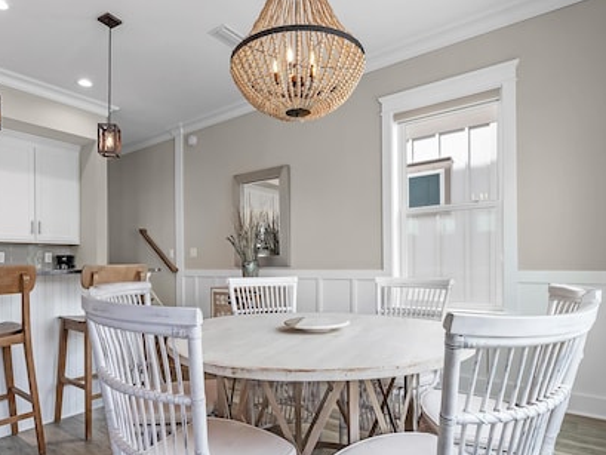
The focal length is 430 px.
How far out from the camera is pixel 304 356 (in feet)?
4.43

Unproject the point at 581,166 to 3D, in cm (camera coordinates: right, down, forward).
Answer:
(172, -38, 278)

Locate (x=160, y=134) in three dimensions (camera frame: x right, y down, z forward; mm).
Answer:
(-1870, -1215, 5452)

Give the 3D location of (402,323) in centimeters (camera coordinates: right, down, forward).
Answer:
(45, 44, 199)

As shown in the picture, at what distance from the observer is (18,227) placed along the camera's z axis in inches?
163

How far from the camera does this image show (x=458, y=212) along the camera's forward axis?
11.0ft

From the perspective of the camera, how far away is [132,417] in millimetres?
1072

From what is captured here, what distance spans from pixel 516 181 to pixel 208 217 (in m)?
3.22

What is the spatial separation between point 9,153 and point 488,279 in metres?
4.54

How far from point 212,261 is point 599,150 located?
367 cm

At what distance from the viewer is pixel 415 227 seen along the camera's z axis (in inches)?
140

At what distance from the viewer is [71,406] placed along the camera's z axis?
278 centimetres

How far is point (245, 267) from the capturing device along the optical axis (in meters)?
4.20

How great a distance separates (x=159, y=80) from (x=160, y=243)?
2249 mm

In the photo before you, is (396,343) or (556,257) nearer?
(396,343)

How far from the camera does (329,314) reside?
229cm

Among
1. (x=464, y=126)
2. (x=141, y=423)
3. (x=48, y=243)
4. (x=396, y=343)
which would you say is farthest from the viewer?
(x=48, y=243)

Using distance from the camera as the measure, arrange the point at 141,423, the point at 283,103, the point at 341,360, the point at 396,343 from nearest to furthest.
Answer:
1. the point at 141,423
2. the point at 341,360
3. the point at 396,343
4. the point at 283,103

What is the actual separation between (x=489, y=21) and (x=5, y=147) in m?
4.45

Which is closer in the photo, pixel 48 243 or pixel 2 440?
pixel 2 440

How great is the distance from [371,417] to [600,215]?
72.9 inches

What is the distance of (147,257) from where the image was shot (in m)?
5.65
